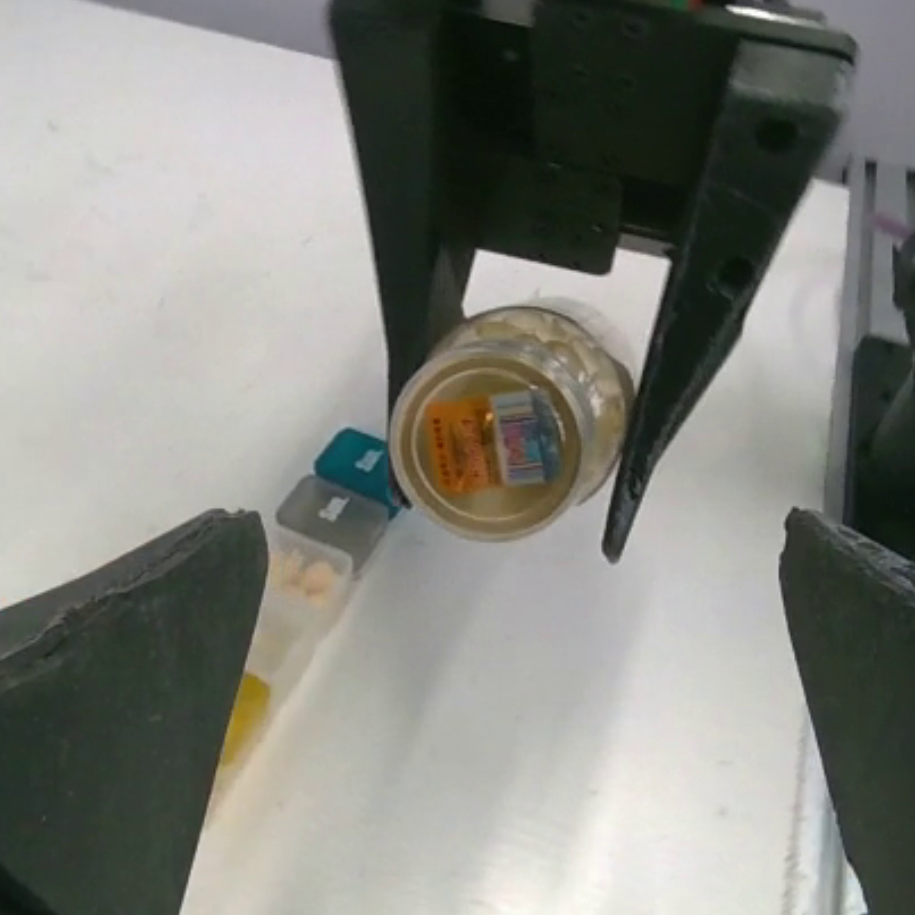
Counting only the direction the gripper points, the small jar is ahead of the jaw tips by 3 centimetres.
